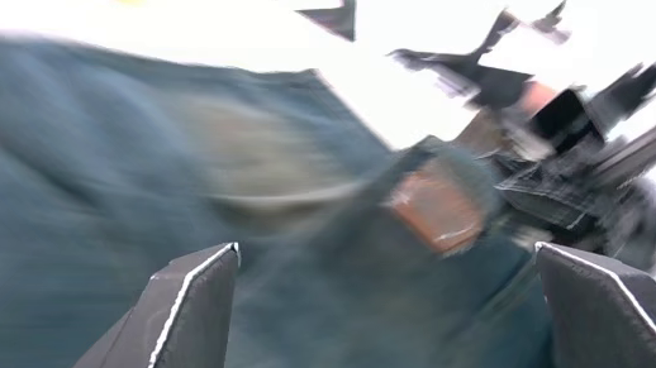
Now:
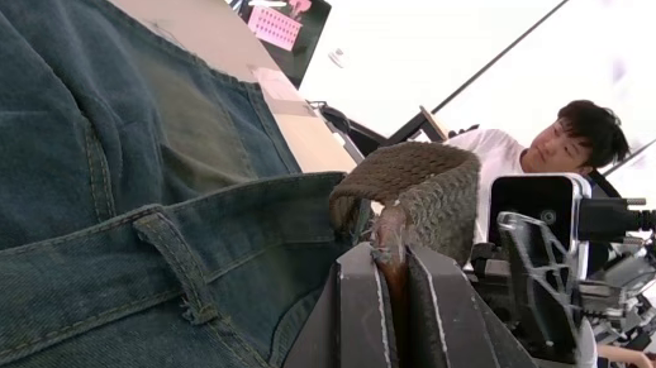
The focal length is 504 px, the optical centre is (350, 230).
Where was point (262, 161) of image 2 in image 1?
[345, 157]
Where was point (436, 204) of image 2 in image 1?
moved
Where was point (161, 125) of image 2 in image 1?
[211, 174]
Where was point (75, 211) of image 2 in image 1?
hidden
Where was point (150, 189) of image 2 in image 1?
hidden
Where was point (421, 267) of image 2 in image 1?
on the gripper
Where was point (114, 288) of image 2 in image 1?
out of view
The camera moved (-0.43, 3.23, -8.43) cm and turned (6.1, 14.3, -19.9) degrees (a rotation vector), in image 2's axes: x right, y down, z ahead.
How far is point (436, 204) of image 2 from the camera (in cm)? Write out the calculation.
In image 1: it moved, so can't triangulate
Depth ≈ 13.3 cm
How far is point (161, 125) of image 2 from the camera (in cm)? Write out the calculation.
In image 1: (211, 174)
Lens distortion: small
Corrected for the turn = (211, 174) rotated by (-6.1, -14.3, 19.9) degrees = (89, 153)
Parallax in x = 89 - 161 = -72 px
Pixels from centre = 89 - 350 = -261 px
Depth = (focal length * move right - pixels from centre * move ahead) / parallax = (504 * (-0.43) - (-261) * (-8.43)) / (-72) = (-216.72 - 2200.23) / (-72) = -2416.95 / (-72) = 33.6 cm
